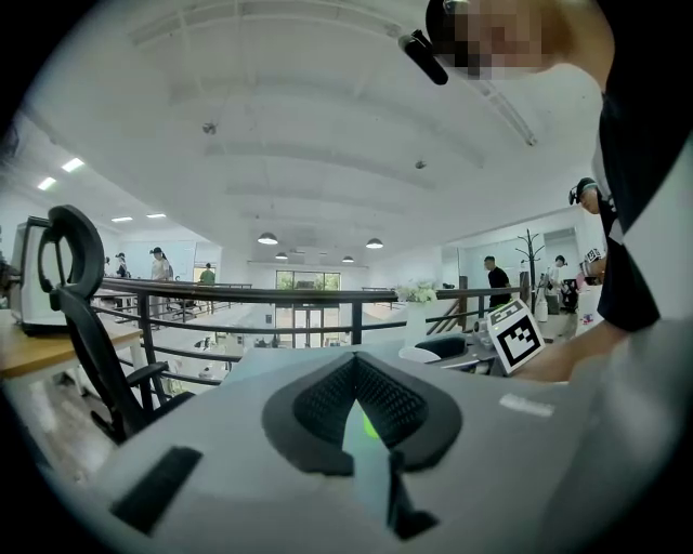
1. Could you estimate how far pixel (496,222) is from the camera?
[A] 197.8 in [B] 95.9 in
[B] 95.9 in
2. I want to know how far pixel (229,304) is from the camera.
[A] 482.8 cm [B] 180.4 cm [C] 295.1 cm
[A] 482.8 cm
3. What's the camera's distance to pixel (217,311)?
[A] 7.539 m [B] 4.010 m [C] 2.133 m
[B] 4.010 m
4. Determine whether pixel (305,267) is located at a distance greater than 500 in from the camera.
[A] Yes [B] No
[B] No
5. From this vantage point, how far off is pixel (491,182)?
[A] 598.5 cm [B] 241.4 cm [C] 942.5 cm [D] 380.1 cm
[B] 241.4 cm
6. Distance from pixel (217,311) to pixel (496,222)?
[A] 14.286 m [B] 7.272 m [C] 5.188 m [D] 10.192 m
[B] 7.272 m
